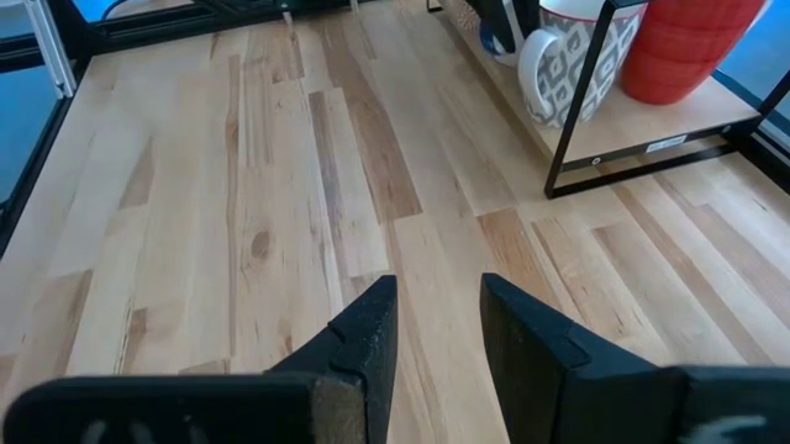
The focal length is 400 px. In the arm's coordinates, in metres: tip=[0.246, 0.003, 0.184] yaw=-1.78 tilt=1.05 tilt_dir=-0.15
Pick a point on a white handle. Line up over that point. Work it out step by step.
White handle: at (541, 38)
Where the gripper would land: (447, 440)
Gap right in the picture ≈ 0.084 m
Gap up in the picture ≈ 0.230 m
Picture right, in the arm's axes = (cos(yaw), sin(yaw)) = (cos(-1.78), sin(-1.78)) = (-0.208, -0.978)
Picture up, in the arm's axes = (-sin(yaw), cos(yaw)) = (0.978, -0.208)
Move = gap right × picture right + gap up × picture up = 0.084 × (-0.208, -0.978) + 0.230 × (0.978, -0.208) = (0.207, -0.130) m
Target = tip + move = (0.246, 0.003) + (0.207, -0.130) = (0.453, -0.127) m
Distance to move = √(0.207² + (-0.130)²) = 0.244 m
Already lined up (within 0.02 m)? 0.244 ≥ 0.02, so no
